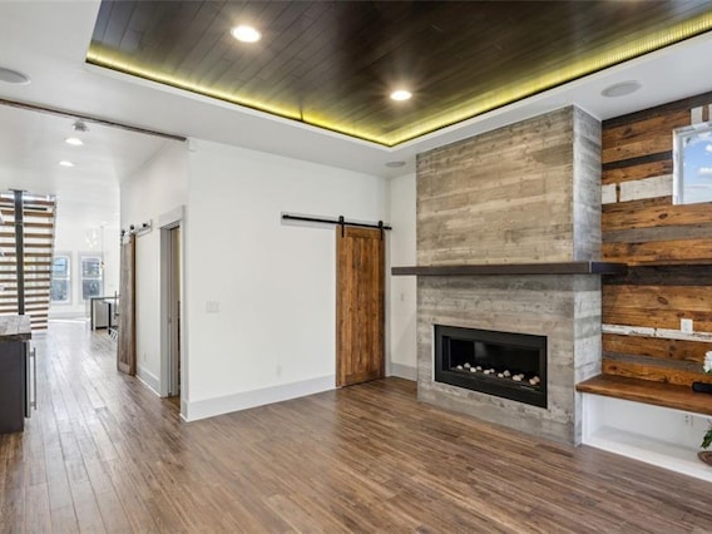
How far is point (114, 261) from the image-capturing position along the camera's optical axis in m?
14.1

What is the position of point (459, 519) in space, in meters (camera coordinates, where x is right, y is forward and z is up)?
(0.63, 2.49, -1.55)

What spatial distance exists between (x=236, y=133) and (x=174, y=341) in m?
2.67

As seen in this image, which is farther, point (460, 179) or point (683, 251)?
point (460, 179)

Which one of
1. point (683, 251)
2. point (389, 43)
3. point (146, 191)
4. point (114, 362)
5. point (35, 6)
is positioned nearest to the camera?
point (35, 6)

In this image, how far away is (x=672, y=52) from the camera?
2.74 m

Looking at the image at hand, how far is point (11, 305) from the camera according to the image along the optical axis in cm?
933

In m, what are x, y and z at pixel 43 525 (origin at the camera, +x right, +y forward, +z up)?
(-1.88, 2.42, -1.55)

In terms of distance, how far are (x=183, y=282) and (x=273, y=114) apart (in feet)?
6.47

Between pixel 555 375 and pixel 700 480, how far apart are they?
113 cm

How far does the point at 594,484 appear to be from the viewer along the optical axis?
2901mm

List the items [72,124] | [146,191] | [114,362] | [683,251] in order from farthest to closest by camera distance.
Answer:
1. [114,362]
2. [146,191]
3. [72,124]
4. [683,251]

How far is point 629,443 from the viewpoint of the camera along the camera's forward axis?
347cm

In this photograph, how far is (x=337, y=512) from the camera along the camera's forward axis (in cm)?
257

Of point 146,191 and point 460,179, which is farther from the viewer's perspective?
point 146,191

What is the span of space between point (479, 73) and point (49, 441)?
195 inches

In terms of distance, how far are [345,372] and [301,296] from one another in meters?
1.27

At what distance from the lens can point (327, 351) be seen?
17.7 ft

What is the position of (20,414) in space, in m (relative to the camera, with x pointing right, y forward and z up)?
(-3.19, 3.84, -1.40)

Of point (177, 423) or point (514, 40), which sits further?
point (177, 423)

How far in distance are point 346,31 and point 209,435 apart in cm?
358

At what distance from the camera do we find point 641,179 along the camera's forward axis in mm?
3652

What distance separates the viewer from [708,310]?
10.8 ft
